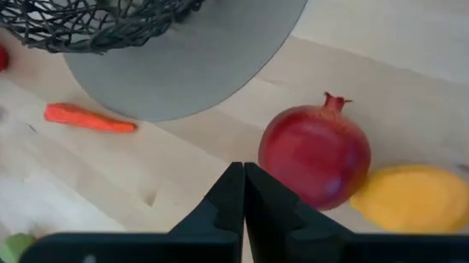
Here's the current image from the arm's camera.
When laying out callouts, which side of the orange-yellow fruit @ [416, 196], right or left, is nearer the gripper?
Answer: left
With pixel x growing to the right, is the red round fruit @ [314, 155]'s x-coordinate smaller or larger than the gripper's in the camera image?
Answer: larger
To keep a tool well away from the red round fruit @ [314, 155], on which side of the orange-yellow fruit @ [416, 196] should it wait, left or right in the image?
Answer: right
